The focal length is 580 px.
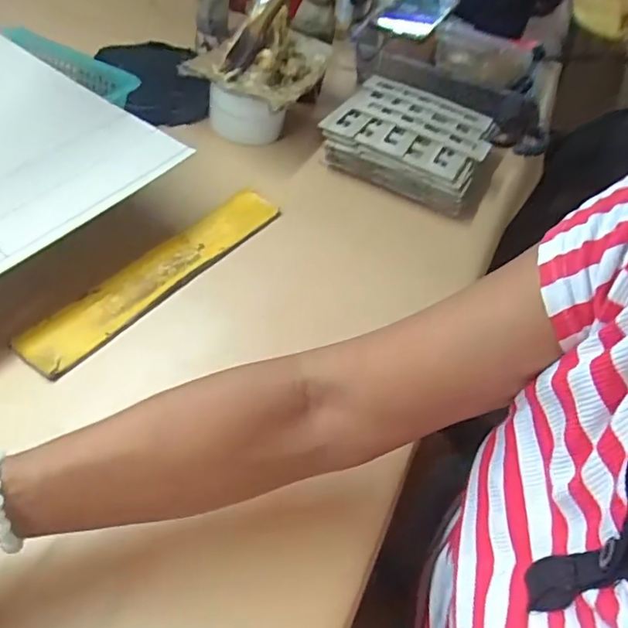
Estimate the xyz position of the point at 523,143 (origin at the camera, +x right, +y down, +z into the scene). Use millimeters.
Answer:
(267, -218, 736)

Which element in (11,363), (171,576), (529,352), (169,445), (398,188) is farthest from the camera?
(398,188)

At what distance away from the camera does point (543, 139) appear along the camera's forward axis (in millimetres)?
759

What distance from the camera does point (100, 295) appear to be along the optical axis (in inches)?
18.42

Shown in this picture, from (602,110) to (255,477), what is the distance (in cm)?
136.4

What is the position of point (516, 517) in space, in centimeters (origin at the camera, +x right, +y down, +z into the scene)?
(9.7, 9.8, 27.7)

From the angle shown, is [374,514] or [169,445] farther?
[374,514]

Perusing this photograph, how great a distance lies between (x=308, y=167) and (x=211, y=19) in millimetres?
264

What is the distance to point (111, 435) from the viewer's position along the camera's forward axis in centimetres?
29.3

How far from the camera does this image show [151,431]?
0.295m

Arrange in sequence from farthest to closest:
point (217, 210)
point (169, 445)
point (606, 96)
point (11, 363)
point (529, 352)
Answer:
point (606, 96), point (217, 210), point (11, 363), point (169, 445), point (529, 352)

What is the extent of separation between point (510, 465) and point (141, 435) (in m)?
0.187

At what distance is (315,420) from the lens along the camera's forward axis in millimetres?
316

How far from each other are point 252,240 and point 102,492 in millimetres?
305

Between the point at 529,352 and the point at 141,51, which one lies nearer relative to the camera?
the point at 529,352

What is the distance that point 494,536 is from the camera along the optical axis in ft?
0.936

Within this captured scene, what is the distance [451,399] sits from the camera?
0.293m

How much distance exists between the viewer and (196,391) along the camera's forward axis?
0.313m

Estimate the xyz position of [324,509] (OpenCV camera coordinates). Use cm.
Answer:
(0.7, 12.8, 37.8)

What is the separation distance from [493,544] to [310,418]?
111 millimetres

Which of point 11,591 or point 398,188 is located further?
point 398,188

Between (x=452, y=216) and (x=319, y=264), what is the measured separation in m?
0.153

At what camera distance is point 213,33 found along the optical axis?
2.500 ft
